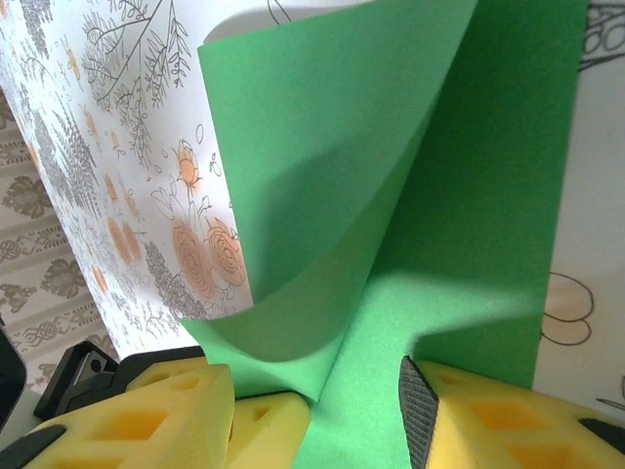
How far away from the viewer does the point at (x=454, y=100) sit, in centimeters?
6.3 cm.

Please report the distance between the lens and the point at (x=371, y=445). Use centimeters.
12.0 cm.

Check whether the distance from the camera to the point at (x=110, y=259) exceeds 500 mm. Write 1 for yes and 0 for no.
0

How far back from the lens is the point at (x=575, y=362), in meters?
0.064 m.

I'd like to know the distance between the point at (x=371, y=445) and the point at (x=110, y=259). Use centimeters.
31.9 cm.

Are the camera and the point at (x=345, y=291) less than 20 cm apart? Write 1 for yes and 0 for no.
1

